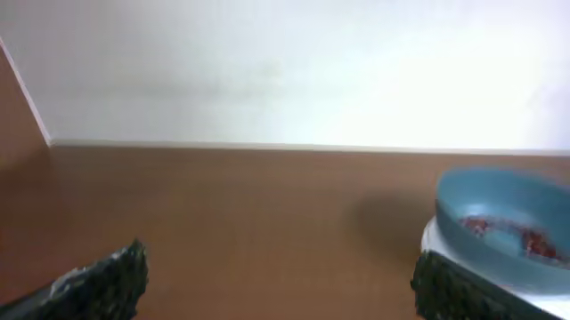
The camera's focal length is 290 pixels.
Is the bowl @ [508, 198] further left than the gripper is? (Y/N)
N

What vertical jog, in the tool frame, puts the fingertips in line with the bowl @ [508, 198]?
down 13.5 cm

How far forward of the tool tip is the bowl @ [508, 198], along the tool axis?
24.1 cm

